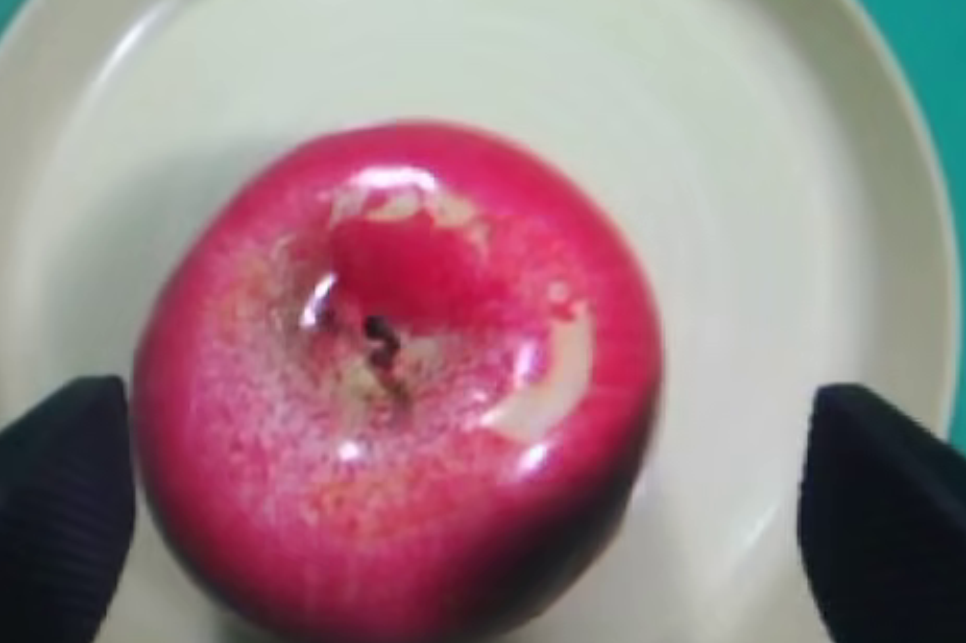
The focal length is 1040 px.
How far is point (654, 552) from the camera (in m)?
0.19
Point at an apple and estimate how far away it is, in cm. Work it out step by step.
Location: (401, 360)
Endpoints: (296, 640), (497, 138)
Size in the image = √((497 − 296)² + (640 − 138)²) = 541 px
Physical size ≈ 6.9 cm
Distance from the camera = focal length × physical size ÷ size in the image = 1040 × 6.9 ÷ 541 = 13.3 cm
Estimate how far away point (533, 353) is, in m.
0.13
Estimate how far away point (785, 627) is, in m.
0.18
